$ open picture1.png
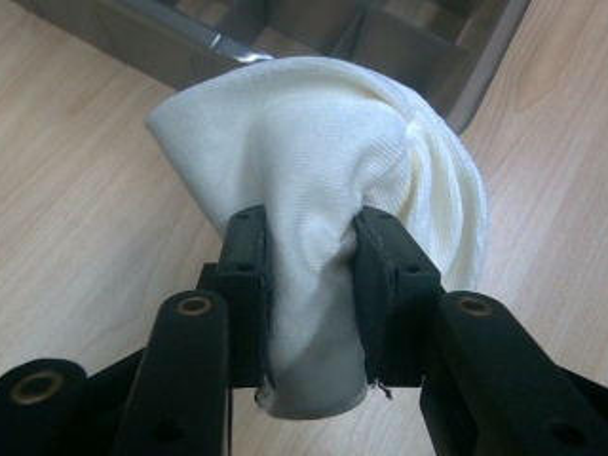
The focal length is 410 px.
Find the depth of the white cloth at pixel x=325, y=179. 9.9 centimetres.
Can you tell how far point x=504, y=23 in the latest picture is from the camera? 18.7 centimetres.
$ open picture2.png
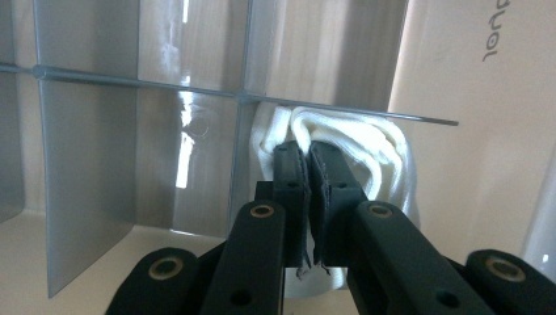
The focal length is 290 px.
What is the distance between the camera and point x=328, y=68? 12.0 centimetres.
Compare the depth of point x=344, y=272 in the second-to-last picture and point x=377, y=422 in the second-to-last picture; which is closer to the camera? Point x=344, y=272 in the second-to-last picture.
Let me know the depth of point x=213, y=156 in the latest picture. 13.0 centimetres.
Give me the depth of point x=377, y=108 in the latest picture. 11.5 centimetres.
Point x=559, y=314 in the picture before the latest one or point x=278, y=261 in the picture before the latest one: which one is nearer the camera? Point x=278, y=261 in the picture before the latest one.
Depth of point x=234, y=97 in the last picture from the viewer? 12.5 centimetres.
